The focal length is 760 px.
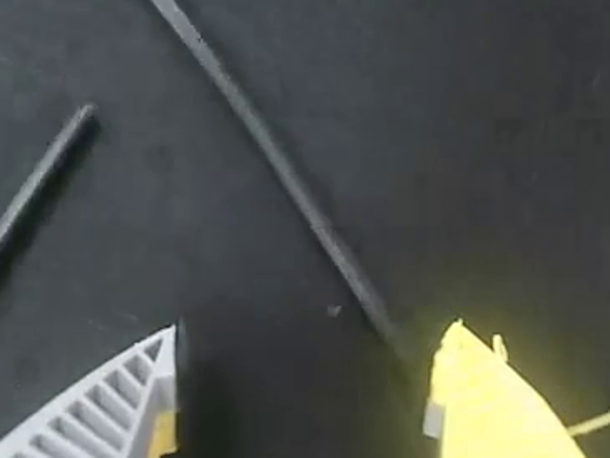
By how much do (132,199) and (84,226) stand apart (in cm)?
1.0

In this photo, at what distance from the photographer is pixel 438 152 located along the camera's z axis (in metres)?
0.147

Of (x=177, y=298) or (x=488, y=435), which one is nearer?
(x=488, y=435)

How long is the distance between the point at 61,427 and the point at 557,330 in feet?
0.307

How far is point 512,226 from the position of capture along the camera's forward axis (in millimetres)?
148

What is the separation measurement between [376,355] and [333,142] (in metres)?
0.041

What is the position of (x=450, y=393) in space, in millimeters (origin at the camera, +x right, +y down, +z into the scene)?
(21, 24, 110)

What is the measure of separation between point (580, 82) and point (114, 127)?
90 millimetres

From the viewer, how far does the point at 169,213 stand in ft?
0.457

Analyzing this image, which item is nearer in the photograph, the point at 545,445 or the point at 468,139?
the point at 545,445

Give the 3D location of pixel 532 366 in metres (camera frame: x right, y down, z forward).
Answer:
(0.043, 0.026, 0.146)

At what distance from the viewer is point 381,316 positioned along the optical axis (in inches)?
5.58

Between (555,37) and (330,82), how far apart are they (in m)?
0.046

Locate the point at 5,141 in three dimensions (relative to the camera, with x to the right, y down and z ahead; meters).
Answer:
(-0.054, -0.016, 0.136)

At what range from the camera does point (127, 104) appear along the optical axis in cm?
14.0

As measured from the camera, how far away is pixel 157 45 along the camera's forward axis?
0.142 m

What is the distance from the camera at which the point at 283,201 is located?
14.3 cm

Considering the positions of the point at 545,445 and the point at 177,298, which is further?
the point at 177,298

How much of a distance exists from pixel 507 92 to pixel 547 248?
3.1cm

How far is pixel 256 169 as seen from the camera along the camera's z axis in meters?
0.142

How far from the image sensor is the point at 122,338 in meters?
0.136
